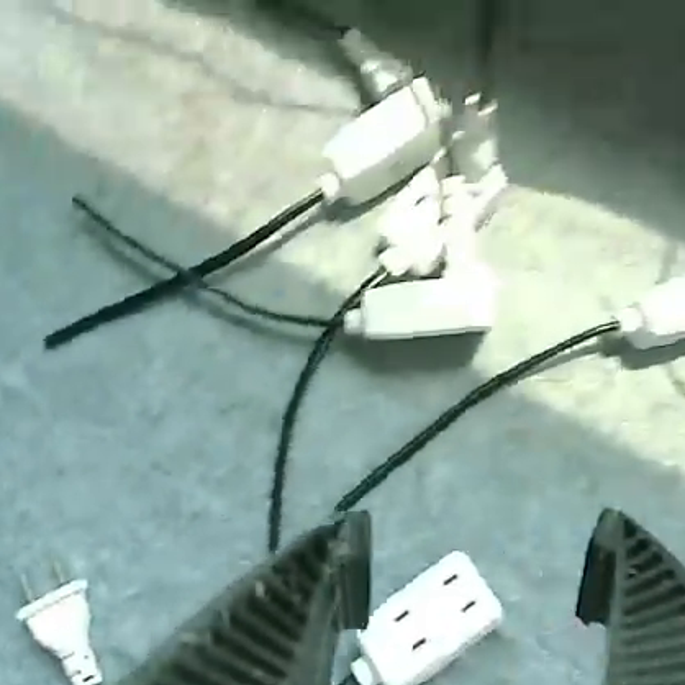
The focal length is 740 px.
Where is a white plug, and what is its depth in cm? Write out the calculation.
Location: (418, 631)
Edges: (355, 677), (483, 583)
Size in the image = √((483 - 355)² + (677 - 583)²) = 159 px
Physical size ≈ 5.7 cm
Depth = focal length × physical size / size in the image = 740 × 5.7 / 159 = 26.5 cm
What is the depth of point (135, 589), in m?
0.281
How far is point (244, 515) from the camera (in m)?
0.285
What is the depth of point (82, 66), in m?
0.317
